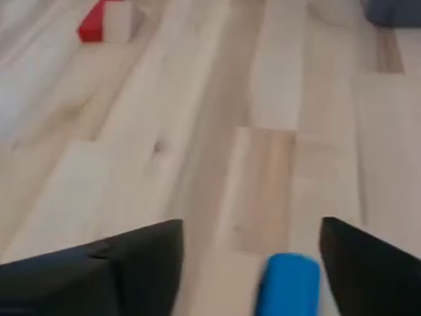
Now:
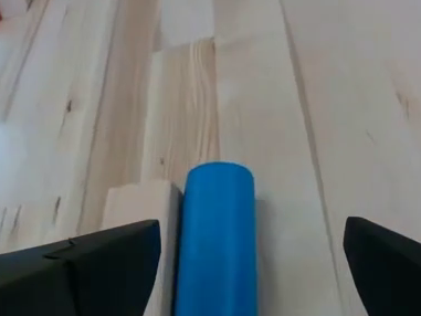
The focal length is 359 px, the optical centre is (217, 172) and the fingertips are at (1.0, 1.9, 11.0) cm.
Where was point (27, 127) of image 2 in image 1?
[114, 154]
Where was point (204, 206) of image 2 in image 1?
[281, 297]
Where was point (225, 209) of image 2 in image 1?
[299, 300]
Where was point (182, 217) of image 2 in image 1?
[261, 303]
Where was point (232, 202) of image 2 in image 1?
[305, 295]
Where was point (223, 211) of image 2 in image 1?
[298, 301]
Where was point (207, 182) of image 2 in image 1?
[285, 273]
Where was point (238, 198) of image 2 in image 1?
[308, 293]
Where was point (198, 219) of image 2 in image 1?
[274, 309]
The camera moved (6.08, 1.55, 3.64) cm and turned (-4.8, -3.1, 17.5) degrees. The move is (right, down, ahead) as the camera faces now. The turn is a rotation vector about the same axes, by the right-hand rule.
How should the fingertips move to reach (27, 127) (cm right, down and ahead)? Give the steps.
Same point in image 1: (114, 154)
Lens distortion: small
Corrected for the turn = (114, 154) rotated by (4.8, 3.1, -17.5) degrees = (129, 153)
Disparity in x = 129 − 27 = 102 px
Pixels from centre = 129 − 217 = -88 px
Depth = (focal length × move right − pixels from centre × move ahead) ÷ disparity = (359 × 6.08 − (-88) × 3.64) ÷ 102 = (2182.72 − (-320.32)) ÷ 102 = 2503.04 ÷ 102 = 24.5 cm
Right of the camera = (x − centre x) × depth ÷ focal length = (27 − 217) × 24.5 ÷ 359 = -13.0 cm
Down from the camera = (y − centre y) × depth ÷ focal length = (127 − 172) × 24.5 ÷ 359 = -3.1 cm
From the fingertips = (right, down, depth) − fingertips = (-13.0, -3.1, 24.5) − (1.0, 1.9, 11.0) = (-14.0, -5.0, 13.5) cm
Between the fingers? no
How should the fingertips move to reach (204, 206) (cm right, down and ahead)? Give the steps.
Same point in image 1: (281, 297)
Lens distortion: small
Corrected for the turn = (281, 297) rotated by (4.8, 3.1, -17.5) degrees = (329, 239)
Disparity in x = 329 − 204 = 125 px
Pixels from centre = 329 − 217 = 112 px
Depth = (focal length × move right − pixels from centre × move ahead) ÷ disparity = (359 × 6.08 − 112 × 3.64) ÷ 125 = (2182.72 − 407.68) ÷ 125 = 1775.04 ÷ 125 = 14.2 cm
Right of the camera = (x − centre x) × depth ÷ focal length = (204 − 217) × 14.2 ÷ 359 = -0.5 cm
Down from the camera = (y − centre y) × depth ÷ focal length = (206 − 172) × 14.2 ÷ 359 = 1.3 cm
From the fingertips = (right, down, depth) − fingertips = (-0.5, 1.3, 14.2) − (1.0, 1.9, 11.0) = (-1.5, -0.6, 3.2) cm
Between the fingers? no
